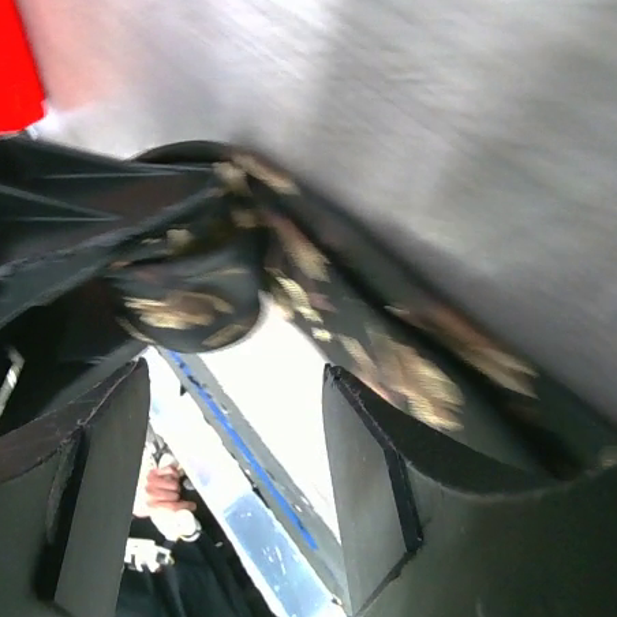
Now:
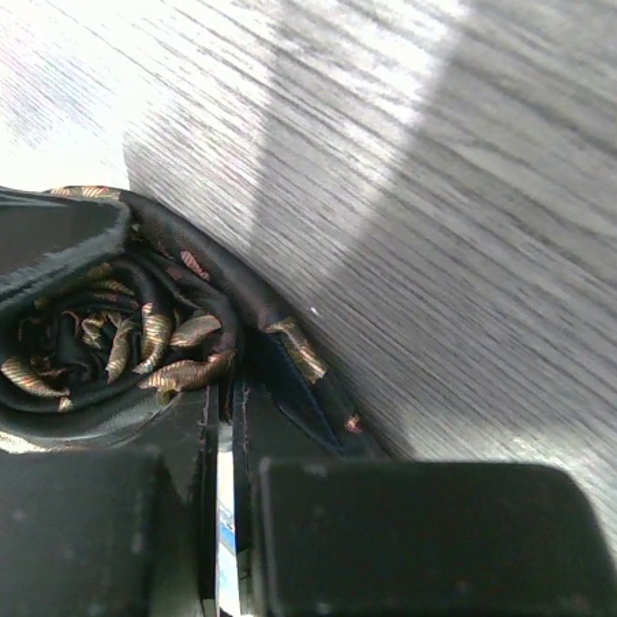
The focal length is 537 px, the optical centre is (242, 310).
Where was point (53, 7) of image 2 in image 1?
[231, 40]
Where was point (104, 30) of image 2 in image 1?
[269, 59]
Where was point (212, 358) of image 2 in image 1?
moved
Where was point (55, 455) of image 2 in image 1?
on the gripper
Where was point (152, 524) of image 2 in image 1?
on the gripper
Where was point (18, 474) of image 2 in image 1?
on the gripper
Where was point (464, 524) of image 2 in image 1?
on the gripper
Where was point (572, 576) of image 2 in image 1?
on the gripper
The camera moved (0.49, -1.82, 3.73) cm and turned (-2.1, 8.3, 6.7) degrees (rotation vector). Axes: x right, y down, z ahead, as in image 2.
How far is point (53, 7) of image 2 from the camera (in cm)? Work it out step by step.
Match in image 1: (231, 40)
Lens distortion: small
Corrected for the turn = (231, 40) rotated by (2.1, -8.3, -6.7) degrees = (117, 18)
Shift in x = 117 − 53 = 64 px
Pixels from centre = 117 − 242 = -125 px
Depth = (focal length × move right − pixels from centre × move ahead) ÷ shift = (537 × 0.49 − (-125) × 3.73) ÷ 64 = (263.13 − (-466.25)) ÷ 64 = 729.38 ÷ 64 = 11.4 cm
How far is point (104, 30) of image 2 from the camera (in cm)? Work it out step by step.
Match in image 1: (269, 59)
Lens distortion: small
Corrected for the turn = (269, 59) rotated by (2.1, -8.3, -6.7) degrees = (159, 36)
Shift in x = 159 − 104 = 55 px
Pixels from centre = 159 − 242 = -83 px
Depth = (focal length × move right − pixels from centre × move ahead) ÷ shift = (537 × 0.49 − (-83) × 3.73) ÷ 55 = (263.13 − (-309.59)) ÷ 55 = 572.72 ÷ 55 = 10.4 cm
